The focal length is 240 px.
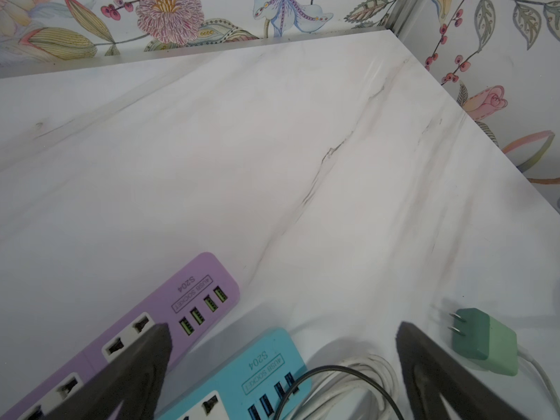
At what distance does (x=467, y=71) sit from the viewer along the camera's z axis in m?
0.439

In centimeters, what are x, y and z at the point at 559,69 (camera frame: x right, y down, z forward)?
(41.8, -19.6, 33.7)

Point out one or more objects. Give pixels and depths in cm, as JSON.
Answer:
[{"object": "blue power strip", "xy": [253, 371], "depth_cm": 17.4}]

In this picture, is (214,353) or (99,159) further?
(99,159)

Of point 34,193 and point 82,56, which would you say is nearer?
point 34,193

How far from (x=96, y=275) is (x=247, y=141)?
0.199 metres

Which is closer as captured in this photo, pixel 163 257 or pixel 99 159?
pixel 163 257

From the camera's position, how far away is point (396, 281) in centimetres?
25.3

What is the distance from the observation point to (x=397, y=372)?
0.217 metres

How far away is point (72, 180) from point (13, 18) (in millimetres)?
206

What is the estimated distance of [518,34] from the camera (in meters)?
0.363

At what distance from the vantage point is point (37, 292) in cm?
19.6

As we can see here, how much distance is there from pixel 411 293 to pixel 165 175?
0.291m

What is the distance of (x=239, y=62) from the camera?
0.352 meters

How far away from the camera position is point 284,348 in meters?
0.184

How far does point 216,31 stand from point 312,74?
170 millimetres

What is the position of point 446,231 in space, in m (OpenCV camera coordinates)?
(0.209, 0.025, 0.292)

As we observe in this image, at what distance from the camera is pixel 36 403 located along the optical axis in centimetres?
15.0
